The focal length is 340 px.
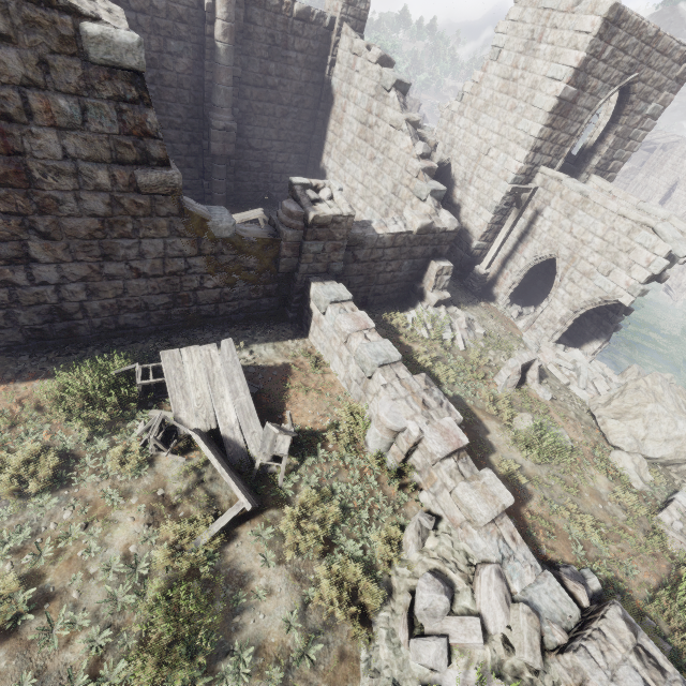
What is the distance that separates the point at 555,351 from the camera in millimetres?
13492

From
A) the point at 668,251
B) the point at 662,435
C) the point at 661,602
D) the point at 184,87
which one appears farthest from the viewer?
the point at 184,87

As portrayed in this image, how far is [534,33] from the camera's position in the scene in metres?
12.4

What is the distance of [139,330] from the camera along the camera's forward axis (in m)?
8.46

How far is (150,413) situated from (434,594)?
19.4 feet

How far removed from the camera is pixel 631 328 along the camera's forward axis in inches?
1019

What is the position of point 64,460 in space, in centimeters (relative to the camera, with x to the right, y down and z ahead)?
(-475, 201, 586)

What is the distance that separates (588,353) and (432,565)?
1417cm

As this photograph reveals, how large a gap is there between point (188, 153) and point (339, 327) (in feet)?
38.7

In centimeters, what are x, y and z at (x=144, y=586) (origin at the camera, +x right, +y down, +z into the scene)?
(-276, 339, 477)

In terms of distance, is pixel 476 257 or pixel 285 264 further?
pixel 476 257

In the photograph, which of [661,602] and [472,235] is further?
[472,235]

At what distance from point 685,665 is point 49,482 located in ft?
35.3

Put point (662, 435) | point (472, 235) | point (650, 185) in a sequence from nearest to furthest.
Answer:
point (662, 435) < point (472, 235) < point (650, 185)

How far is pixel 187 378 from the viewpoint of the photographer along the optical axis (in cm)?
694

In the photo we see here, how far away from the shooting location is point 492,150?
1434cm

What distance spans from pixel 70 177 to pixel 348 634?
843 centimetres

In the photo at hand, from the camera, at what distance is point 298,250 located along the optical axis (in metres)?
8.92

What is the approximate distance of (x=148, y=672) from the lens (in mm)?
4113

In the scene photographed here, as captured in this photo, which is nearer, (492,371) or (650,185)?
(492,371)

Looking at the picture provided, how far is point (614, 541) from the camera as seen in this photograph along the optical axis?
23.3 ft

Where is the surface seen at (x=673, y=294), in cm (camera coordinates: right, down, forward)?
(3013, -444, 3125)

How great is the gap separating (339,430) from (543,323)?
10.8 metres
